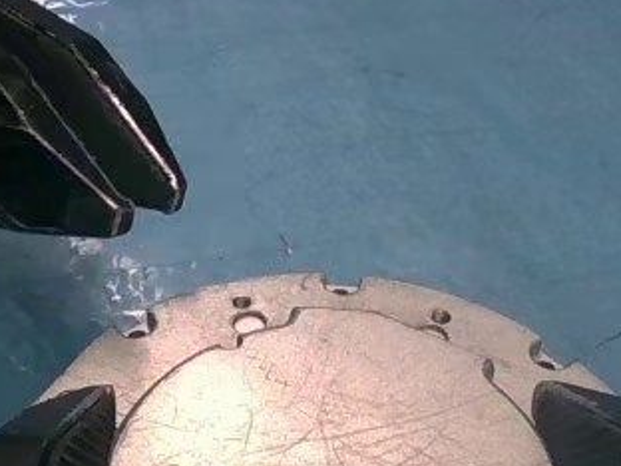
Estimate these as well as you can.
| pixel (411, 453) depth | 4 in. |
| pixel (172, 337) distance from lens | 4 in. |
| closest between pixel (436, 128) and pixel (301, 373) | Pixel (301, 373). |
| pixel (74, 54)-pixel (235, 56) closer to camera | Pixel (74, 54). |
